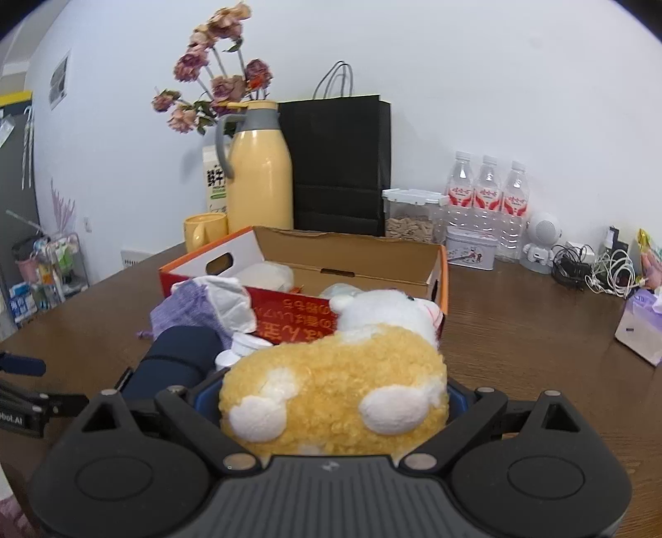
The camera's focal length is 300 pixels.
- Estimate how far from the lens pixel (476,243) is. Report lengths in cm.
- Its depth is about 53.8 cm.
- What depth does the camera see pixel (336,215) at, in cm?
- Roughly 64.9 cm from the viewpoint.
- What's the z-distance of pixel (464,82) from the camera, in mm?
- About 511 mm.
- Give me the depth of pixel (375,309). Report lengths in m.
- The depth is 0.147 m.
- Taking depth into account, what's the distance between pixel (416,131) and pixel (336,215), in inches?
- Somewhere around 10.8 in.
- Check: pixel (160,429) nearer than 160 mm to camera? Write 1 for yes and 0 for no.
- 1
